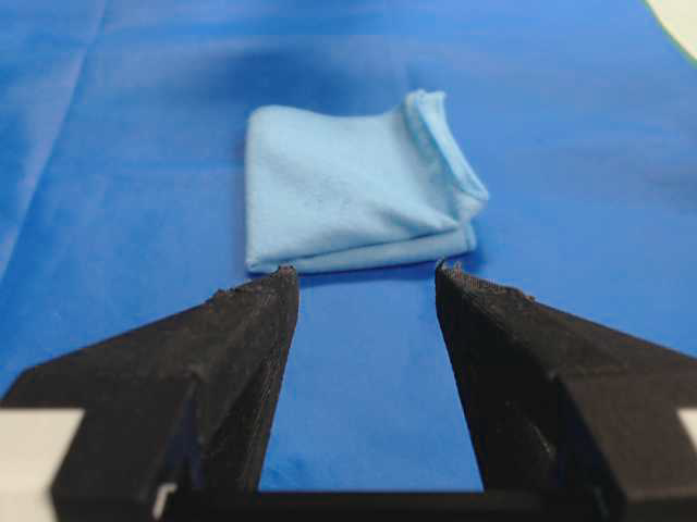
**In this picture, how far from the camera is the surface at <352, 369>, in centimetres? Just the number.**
36.1

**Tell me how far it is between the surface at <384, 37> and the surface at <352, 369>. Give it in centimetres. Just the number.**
35.2

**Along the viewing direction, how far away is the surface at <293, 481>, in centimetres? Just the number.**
31.9

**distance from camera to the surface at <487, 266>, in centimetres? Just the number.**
41.3

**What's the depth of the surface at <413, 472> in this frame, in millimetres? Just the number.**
322

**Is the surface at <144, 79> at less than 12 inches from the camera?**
no

